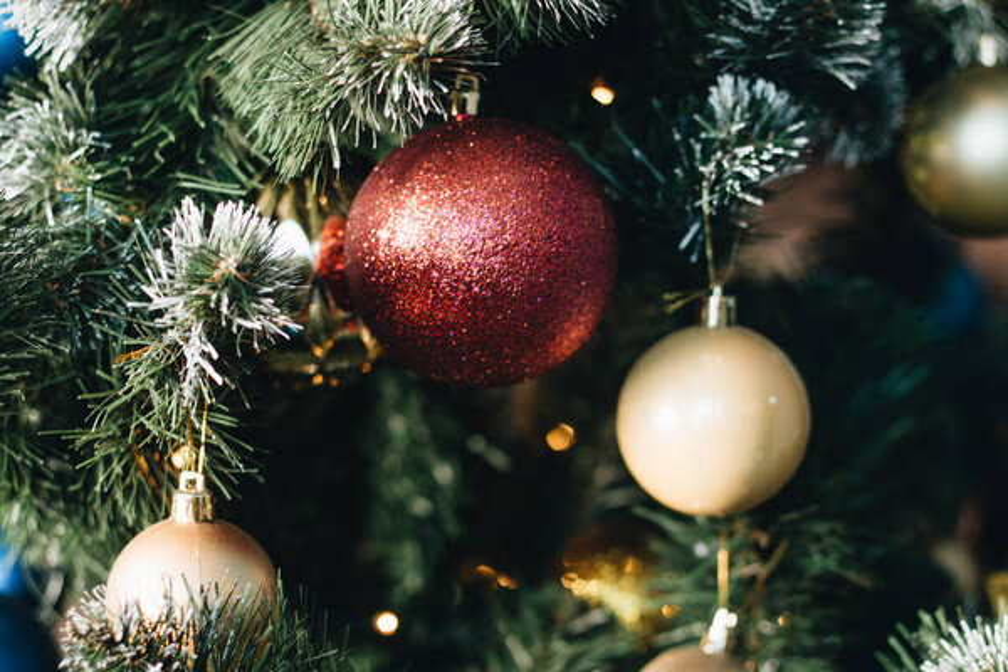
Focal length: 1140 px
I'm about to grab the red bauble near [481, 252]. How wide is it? I'd estimate 7.8cm.
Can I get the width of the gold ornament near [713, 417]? Best guess: 6.1cm.
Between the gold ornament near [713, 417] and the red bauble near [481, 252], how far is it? Roughly 9.3cm in a straight line.
